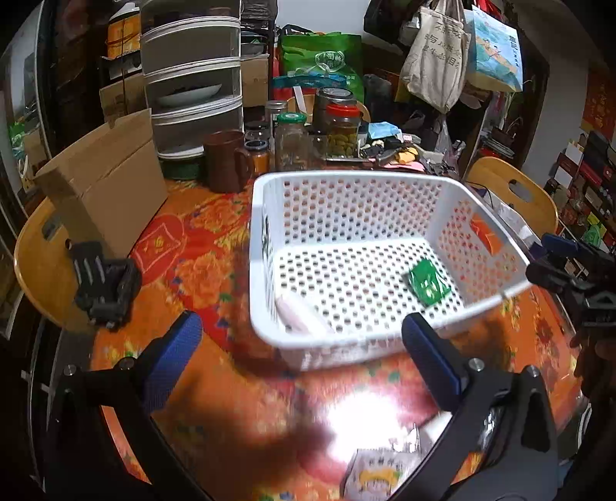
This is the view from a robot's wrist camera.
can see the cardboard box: YES
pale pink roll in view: YES
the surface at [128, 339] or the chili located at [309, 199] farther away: Not found
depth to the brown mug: 476 mm
